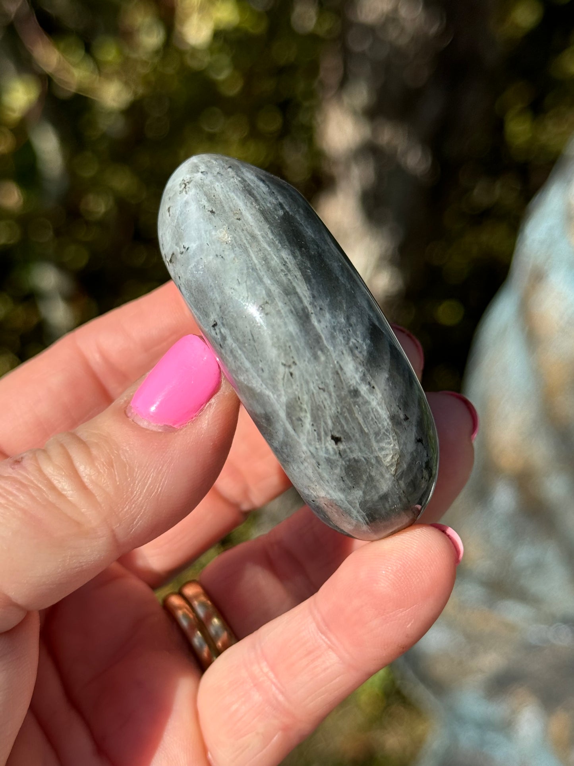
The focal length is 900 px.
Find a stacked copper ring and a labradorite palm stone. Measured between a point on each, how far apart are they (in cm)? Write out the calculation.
Stacked copper ring: at (200, 622), depth ≈ 17.0 cm
Labradorite palm stone: at (300, 345), depth ≈ 12.7 cm
Difference in the image plane ≈ 5.4 cm
Depth difference = 17.0 - 12.7 = 4.3 cm
Total distance = √(difference in the image plane² + depth difference²) = √(5.4² + 4.3²) = 6.9 cm
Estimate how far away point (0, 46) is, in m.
0.214
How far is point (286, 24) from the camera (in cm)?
23.8
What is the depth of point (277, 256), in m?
0.128
